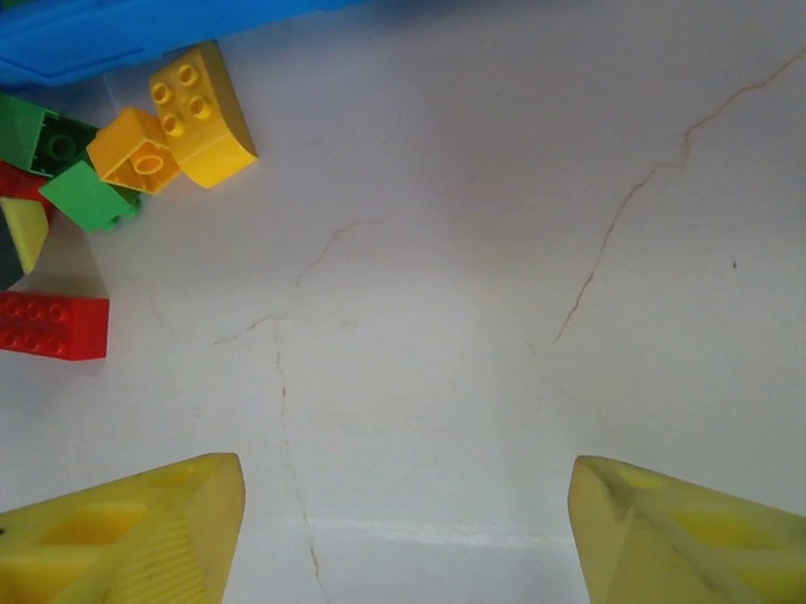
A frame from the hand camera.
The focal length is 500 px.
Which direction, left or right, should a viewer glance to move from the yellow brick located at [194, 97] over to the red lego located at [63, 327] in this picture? left
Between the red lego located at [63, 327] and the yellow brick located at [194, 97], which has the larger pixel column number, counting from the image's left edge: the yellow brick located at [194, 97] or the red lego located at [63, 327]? the yellow brick
